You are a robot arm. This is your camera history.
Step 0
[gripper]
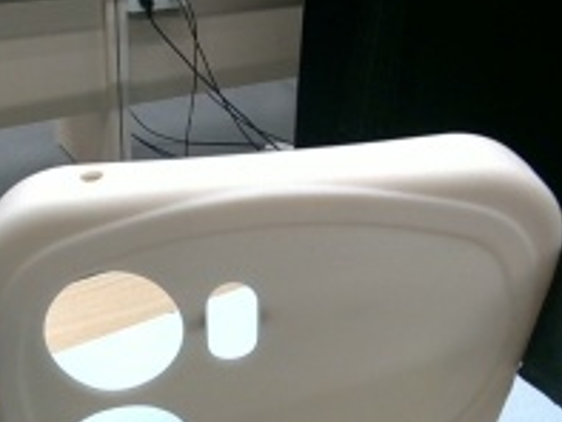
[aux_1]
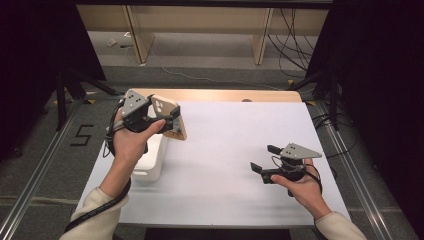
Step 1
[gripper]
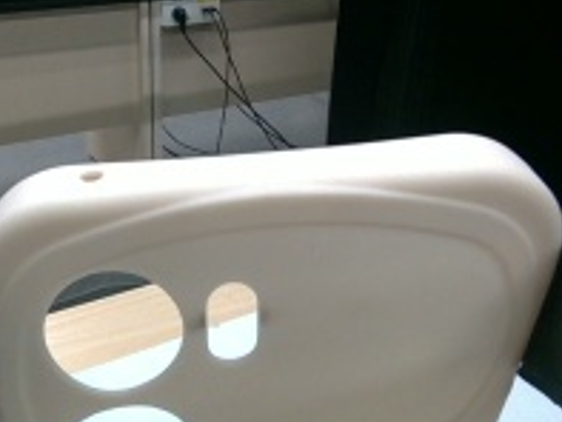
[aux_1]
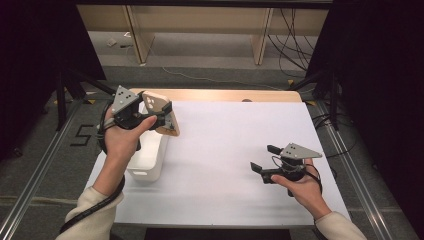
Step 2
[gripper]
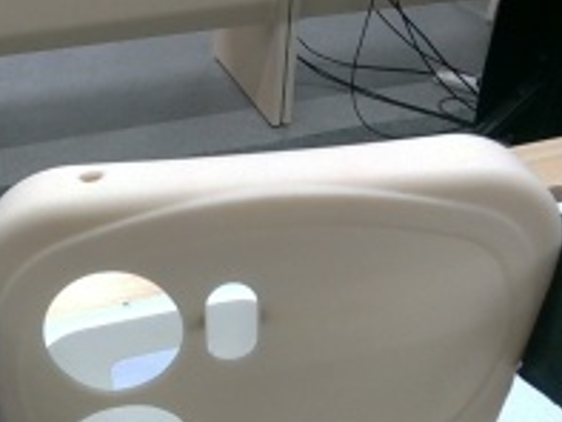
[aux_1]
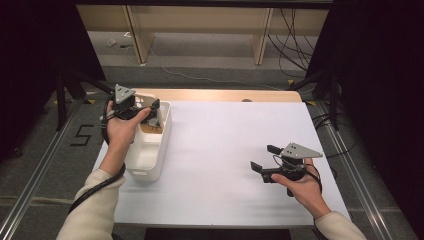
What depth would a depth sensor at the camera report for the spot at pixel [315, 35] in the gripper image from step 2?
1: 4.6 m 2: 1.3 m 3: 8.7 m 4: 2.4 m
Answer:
4
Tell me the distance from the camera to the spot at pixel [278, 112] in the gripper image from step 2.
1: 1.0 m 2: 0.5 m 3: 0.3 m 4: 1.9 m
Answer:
4
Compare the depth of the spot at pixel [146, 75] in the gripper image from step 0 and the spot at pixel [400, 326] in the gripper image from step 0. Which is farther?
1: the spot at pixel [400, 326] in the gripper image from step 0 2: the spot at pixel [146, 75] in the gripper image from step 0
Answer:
2
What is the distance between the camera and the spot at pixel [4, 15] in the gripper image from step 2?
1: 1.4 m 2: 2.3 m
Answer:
1
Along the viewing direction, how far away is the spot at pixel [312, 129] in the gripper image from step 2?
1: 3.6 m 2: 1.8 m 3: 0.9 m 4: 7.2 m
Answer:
2
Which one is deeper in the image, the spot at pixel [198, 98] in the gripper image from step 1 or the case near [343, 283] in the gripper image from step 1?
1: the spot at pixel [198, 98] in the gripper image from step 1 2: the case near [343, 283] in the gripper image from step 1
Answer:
1
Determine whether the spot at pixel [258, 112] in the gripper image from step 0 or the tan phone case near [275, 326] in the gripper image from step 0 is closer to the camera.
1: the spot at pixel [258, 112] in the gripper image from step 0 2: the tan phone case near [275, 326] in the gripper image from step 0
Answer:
2
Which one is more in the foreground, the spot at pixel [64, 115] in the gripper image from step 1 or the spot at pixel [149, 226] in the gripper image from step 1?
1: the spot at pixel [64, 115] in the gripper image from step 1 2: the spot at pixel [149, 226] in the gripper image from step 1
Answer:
2
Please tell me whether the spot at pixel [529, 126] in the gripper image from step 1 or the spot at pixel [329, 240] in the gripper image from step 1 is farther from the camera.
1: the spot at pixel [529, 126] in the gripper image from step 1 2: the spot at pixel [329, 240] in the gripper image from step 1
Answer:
1
